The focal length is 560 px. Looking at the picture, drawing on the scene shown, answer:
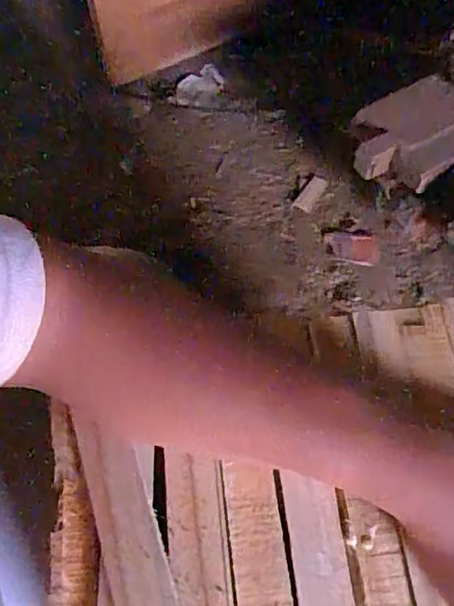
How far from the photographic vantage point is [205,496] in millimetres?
348

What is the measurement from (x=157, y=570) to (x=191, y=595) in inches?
0.97

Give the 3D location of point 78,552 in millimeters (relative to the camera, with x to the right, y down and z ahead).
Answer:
(-91, 153, 340)

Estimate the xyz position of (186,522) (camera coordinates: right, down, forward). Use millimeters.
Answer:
(-25, 135, 343)

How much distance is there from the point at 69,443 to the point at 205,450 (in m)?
0.093

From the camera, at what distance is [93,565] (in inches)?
13.20

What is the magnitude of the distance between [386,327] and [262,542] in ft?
0.552

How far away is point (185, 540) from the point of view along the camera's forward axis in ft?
1.109

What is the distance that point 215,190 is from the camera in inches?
43.69

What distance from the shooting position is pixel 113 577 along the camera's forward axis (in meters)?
0.320

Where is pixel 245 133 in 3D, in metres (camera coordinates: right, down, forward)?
(0.029, -0.274, 0.912)

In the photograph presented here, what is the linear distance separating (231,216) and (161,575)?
85.8 cm

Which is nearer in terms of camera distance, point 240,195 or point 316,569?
point 316,569

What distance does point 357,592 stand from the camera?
32.9 cm

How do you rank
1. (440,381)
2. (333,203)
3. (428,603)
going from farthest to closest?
(333,203) → (440,381) → (428,603)

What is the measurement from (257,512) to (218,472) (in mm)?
34

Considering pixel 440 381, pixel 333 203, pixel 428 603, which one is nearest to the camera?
pixel 428 603

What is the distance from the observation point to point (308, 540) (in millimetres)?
340

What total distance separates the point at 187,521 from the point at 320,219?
2.564 ft

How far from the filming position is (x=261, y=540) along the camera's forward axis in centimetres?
34.1

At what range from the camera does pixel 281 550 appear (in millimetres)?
339

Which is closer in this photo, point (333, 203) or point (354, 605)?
point (354, 605)

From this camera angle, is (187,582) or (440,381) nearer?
(187,582)
